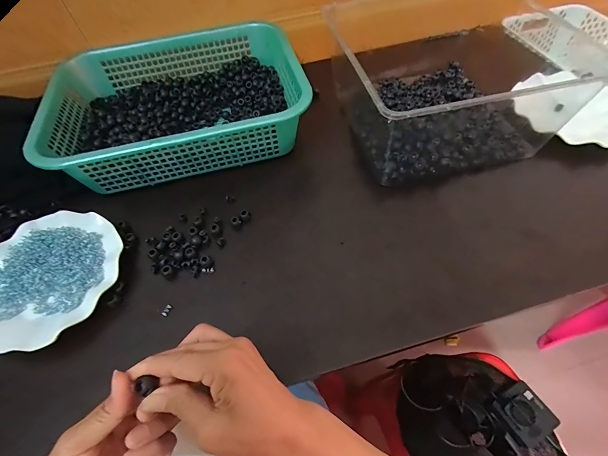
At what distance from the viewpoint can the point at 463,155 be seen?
46.3cm

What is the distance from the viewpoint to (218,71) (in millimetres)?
594

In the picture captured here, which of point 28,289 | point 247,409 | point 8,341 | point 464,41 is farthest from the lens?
point 464,41

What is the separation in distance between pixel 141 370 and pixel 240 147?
0.316 meters

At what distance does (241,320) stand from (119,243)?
7.47 inches

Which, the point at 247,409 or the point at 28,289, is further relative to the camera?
the point at 28,289

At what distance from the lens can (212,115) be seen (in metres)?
0.547

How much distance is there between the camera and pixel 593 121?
507mm

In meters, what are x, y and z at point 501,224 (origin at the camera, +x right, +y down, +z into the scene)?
(0.279, -0.004, 0.440)

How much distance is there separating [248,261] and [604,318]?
98.2cm

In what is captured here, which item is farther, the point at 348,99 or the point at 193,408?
the point at 348,99

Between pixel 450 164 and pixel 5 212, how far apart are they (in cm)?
65.9

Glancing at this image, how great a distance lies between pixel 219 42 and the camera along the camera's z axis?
579 millimetres

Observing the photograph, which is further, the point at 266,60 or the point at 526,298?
the point at 266,60

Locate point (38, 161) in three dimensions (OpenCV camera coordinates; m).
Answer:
(-0.315, -0.078, 0.370)

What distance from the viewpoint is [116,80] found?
0.576 m

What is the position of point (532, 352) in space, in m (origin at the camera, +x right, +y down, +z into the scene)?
(0.691, 0.379, 0.943)

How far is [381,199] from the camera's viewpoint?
47.0 cm

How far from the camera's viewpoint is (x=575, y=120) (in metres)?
0.516

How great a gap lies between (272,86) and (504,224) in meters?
0.427

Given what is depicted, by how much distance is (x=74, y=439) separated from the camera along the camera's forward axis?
218 millimetres

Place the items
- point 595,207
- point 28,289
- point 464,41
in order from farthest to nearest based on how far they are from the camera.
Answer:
point 464,41
point 595,207
point 28,289

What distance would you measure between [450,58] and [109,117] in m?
0.624
